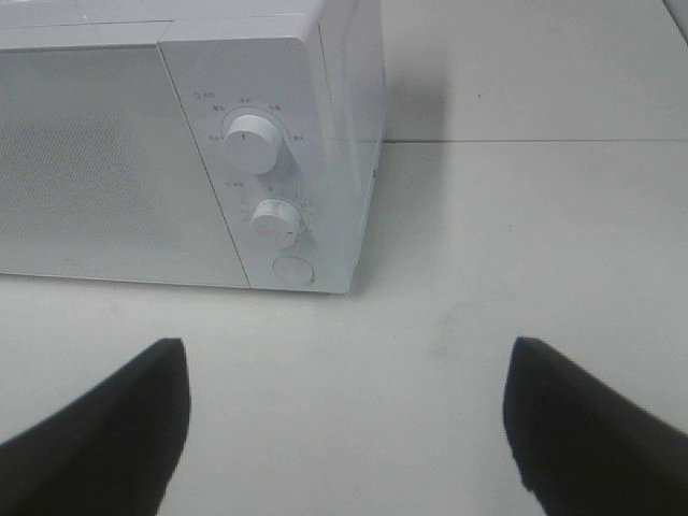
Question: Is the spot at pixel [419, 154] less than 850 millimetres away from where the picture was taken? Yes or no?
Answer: yes

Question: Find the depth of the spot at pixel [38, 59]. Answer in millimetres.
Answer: It's about 346 millimetres away.

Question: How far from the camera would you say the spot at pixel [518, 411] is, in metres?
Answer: Around 0.111 metres.

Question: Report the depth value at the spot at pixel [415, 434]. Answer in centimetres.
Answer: It's about 39.4 centimetres away.

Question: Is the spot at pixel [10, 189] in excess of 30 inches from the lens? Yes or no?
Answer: no

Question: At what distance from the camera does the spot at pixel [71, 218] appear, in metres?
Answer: That's 0.458 metres.

